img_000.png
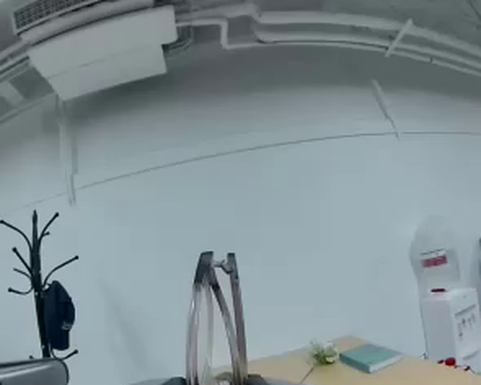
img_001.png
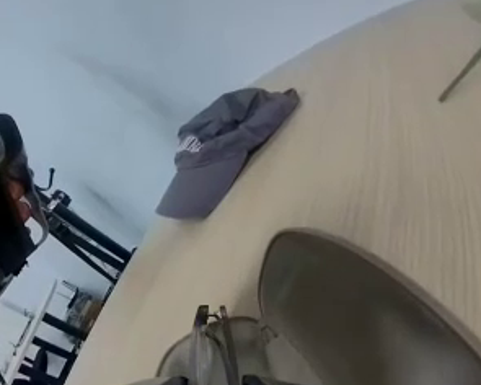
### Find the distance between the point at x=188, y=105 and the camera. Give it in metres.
1.1

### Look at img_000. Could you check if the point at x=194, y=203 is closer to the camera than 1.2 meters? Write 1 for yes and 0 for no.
0

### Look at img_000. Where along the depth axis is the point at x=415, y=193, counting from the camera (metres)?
2.0

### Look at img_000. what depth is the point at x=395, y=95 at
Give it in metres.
2.4

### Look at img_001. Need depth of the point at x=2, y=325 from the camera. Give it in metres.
1.4

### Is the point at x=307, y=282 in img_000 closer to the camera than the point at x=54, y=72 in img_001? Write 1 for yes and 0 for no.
0

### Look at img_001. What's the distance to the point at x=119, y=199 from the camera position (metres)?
1.8

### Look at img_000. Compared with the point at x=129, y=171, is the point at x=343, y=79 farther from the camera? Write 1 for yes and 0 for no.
1

